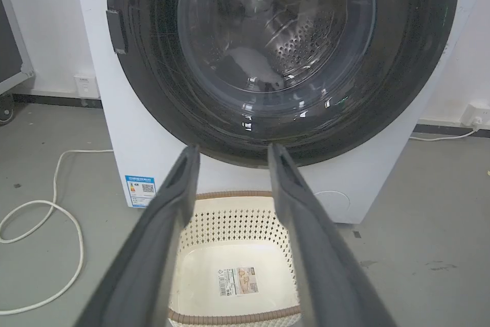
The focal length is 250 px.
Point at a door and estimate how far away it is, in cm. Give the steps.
Location: (402, 60)
Opposite edges: (120, 62), (437, 62)
Size in pixels = 437 - 120 = 317 px
Actual size ≈ 48.0 cm
Depth = focal length · actual size / size in pixels = 250 · 48.0 / 317 = 37.9 cm
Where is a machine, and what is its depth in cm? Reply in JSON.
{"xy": [136, 153], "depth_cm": 54.2}
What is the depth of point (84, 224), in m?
0.631
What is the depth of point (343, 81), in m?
0.434
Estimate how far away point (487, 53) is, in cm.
90.3
